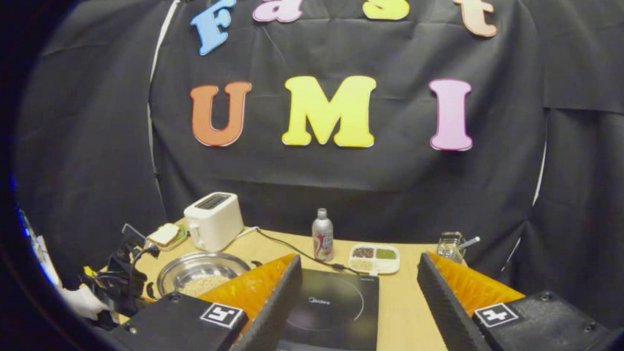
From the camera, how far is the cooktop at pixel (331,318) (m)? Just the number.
0.407
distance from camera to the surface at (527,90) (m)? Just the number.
0.557
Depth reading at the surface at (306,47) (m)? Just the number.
0.826
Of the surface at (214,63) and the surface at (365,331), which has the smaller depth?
surface at (365,331)
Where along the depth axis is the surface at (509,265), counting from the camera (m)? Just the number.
0.690
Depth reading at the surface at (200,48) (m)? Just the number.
0.930
